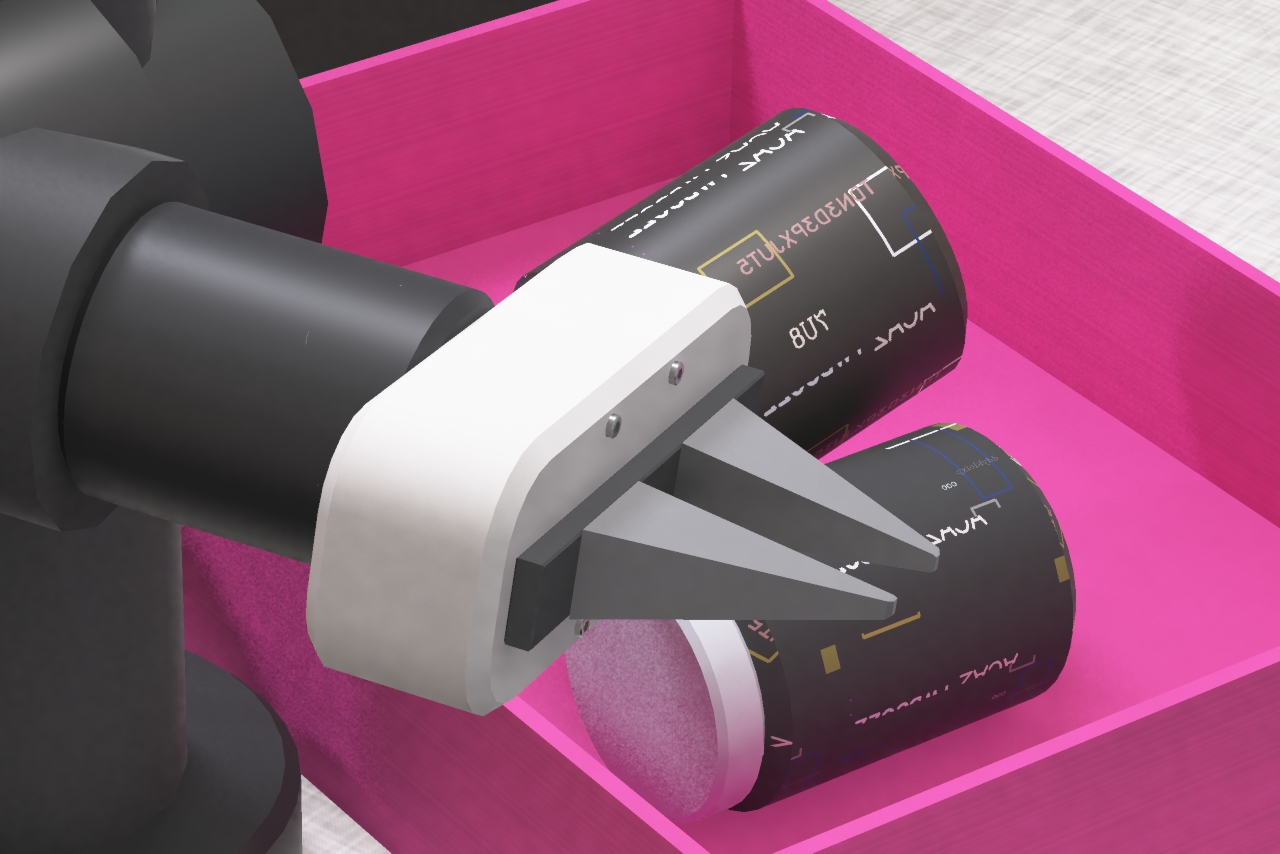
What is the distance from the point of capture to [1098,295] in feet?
5.289

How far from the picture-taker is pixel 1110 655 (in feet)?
4.970

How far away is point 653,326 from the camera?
113.3 centimetres

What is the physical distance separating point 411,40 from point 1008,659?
2.128 ft

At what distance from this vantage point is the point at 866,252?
1.462m

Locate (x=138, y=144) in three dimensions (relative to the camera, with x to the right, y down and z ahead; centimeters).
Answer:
(-10.6, -6.0, 116.7)

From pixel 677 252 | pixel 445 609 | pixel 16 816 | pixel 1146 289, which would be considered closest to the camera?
pixel 445 609

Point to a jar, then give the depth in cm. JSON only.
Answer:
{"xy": [844, 680], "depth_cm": 141.2}

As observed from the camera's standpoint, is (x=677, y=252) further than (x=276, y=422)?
Yes

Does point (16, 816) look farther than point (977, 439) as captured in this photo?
No

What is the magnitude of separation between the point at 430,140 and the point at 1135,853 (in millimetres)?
398

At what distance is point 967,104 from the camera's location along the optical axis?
5.375 feet

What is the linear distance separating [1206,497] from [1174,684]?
9.8cm

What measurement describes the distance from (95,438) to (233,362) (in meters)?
0.036

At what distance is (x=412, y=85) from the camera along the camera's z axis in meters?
1.662

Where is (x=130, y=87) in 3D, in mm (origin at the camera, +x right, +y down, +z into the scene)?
(-108, -72, 1169)

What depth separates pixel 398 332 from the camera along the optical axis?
3.658 ft

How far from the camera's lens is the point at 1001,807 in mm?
1344
